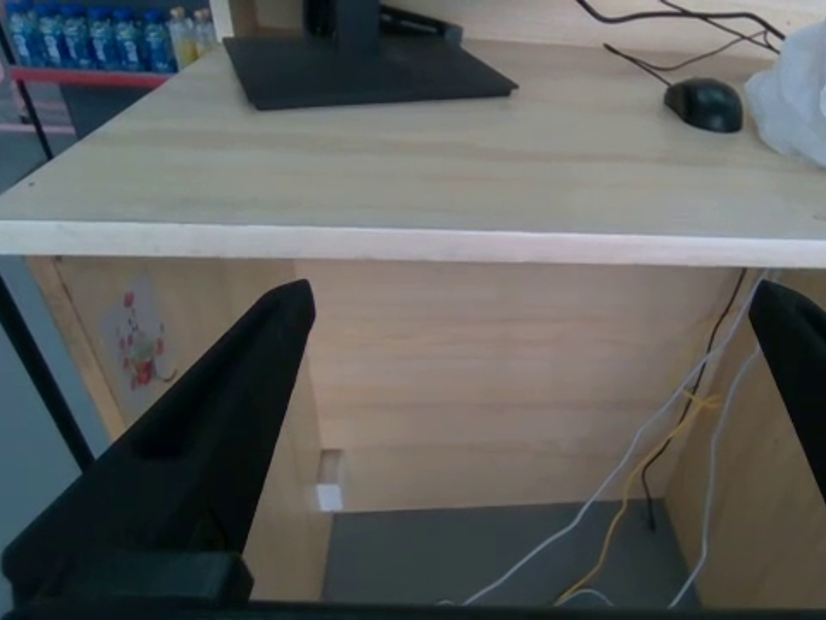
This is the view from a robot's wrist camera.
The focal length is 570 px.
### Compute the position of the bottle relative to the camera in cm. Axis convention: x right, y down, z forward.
(-85.0, -74.4, 144.1)

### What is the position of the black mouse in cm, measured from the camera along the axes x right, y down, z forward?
(18.5, -19.3, 47.4)

